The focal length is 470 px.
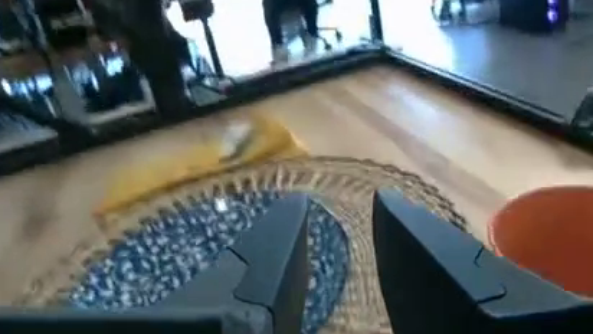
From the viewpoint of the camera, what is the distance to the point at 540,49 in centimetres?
312.1

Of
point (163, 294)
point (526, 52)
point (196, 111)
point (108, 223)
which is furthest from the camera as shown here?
point (526, 52)

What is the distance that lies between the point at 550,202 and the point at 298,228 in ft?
0.61

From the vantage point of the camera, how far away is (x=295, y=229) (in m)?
0.08

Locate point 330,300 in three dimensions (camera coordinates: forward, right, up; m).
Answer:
(0.300, 0.022, -0.083)

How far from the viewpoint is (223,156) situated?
0.56 metres

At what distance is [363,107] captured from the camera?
64.0 cm

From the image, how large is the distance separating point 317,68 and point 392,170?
1.301 feet

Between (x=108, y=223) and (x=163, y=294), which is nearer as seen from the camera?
(x=163, y=294)

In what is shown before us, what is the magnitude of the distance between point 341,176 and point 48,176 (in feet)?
1.44

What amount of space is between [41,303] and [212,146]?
0.28m

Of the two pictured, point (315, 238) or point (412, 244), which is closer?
point (412, 244)

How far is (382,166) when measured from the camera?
17.97 inches

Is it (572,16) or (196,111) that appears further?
(572,16)

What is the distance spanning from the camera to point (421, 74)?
69.6cm

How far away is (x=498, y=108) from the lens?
0.53m

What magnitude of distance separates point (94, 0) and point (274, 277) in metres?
0.51

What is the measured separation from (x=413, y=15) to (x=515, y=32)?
1156 mm

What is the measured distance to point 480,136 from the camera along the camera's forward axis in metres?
0.49

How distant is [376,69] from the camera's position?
780 millimetres

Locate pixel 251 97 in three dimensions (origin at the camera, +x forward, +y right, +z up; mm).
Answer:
(773, -74, 116)

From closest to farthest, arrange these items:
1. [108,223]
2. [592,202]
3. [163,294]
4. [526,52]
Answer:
[592,202] → [163,294] → [108,223] → [526,52]

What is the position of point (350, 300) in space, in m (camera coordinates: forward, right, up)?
(0.309, 0.035, -0.086)
